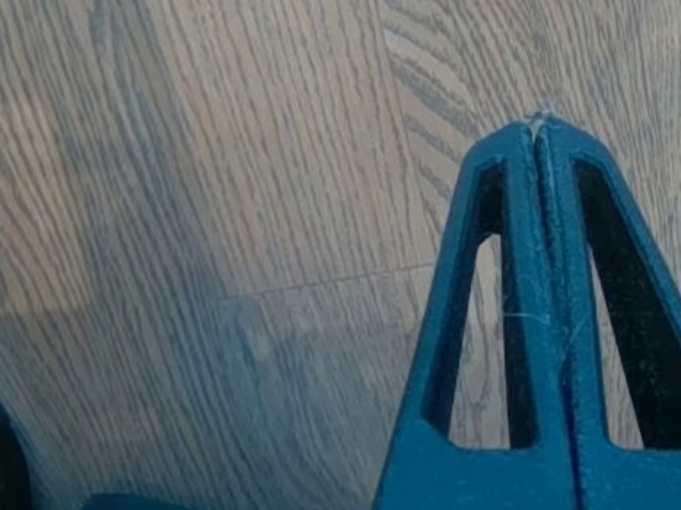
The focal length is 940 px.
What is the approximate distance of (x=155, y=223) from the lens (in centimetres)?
52.0

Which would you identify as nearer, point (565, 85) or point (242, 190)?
point (565, 85)

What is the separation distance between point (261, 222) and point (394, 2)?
14.0 cm

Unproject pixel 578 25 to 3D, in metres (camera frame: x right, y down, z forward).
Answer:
(0.114, -0.110, 0.435)

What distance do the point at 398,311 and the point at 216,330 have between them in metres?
0.104

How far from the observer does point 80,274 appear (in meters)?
0.542

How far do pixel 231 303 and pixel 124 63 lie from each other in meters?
0.144

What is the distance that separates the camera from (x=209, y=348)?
1.817 feet

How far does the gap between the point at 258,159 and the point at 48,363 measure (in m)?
0.185

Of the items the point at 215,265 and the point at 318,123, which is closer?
the point at 318,123

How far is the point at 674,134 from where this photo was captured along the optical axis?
1.484 feet

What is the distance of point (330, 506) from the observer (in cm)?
59.7

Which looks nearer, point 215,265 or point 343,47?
point 343,47

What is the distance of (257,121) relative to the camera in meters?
0.484

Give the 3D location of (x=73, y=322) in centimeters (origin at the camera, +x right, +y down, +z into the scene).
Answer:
(-14.8, 3.8, 55.8)

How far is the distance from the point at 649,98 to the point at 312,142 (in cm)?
17.1

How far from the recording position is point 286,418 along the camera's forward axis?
0.570m

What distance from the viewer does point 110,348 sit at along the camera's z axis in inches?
22.17

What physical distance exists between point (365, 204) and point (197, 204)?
8.9 centimetres

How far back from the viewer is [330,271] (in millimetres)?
519

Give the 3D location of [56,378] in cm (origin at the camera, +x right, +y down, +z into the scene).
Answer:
(-16.3, 7.1, 57.8)
